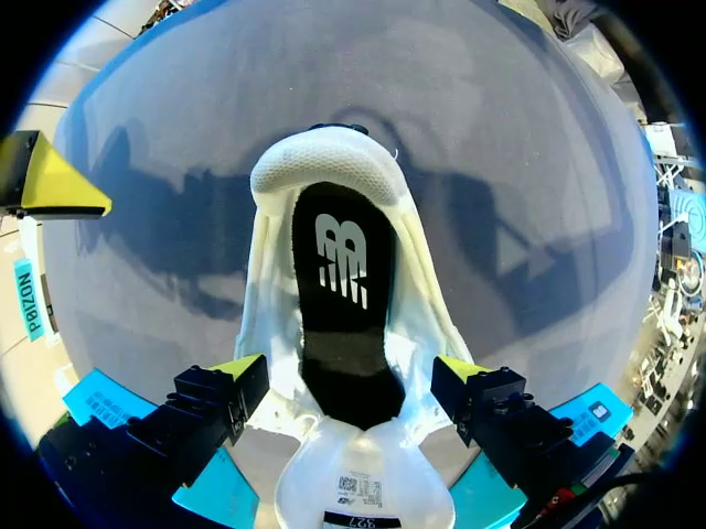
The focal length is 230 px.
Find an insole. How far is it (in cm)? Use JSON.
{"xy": [342, 234], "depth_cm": 13.0}
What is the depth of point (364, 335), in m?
0.148
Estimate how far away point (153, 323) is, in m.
0.194
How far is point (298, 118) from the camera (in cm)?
15.3
